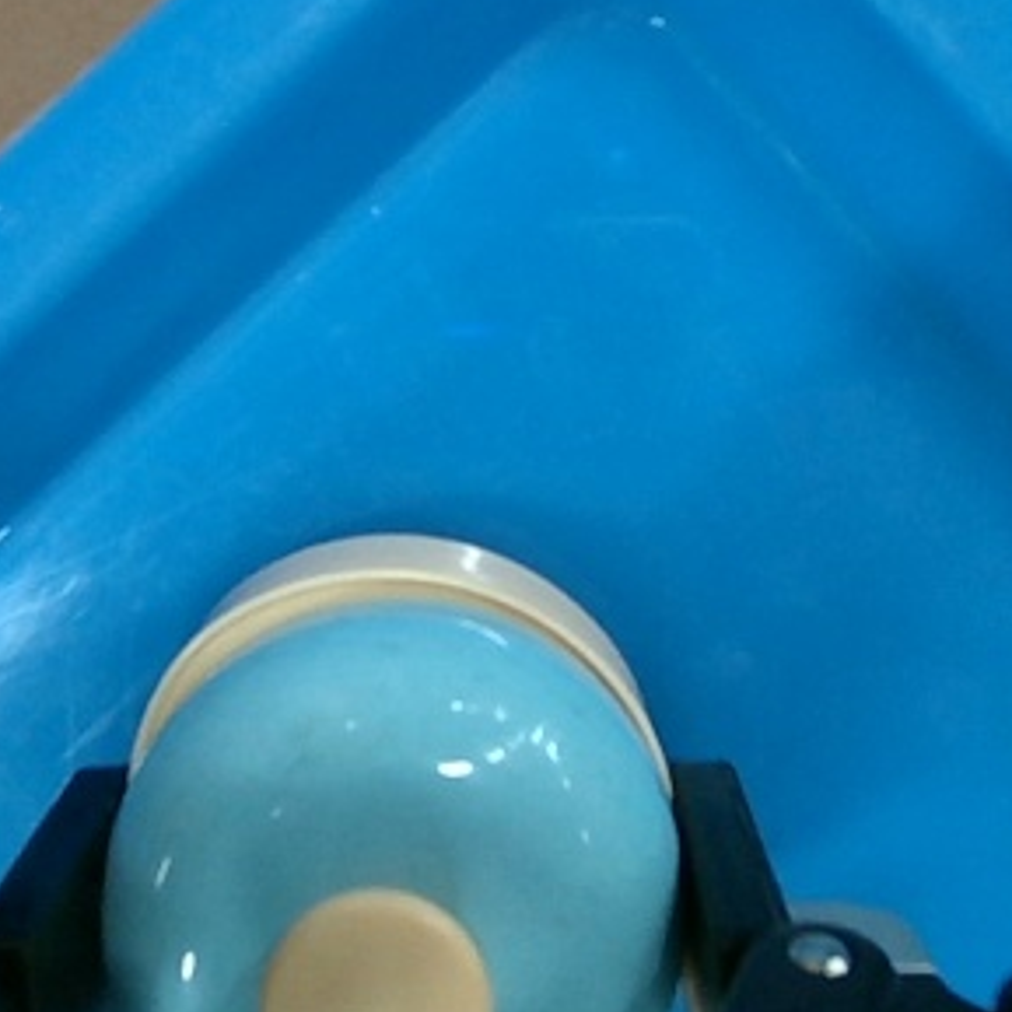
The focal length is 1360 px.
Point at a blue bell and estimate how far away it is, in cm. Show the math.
Position in the image: (393, 831)
Edges: (110, 849), (677, 849)
Size in the image = 677 - 110 = 567 px
Physical size ≈ 5.4 cm
Distance from the camera = focal length × physical size / size in the image = 1360 × 5.4 / 567 = 13.0 cm
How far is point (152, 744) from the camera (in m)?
0.133
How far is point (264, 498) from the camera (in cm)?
16.2
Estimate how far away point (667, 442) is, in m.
0.161
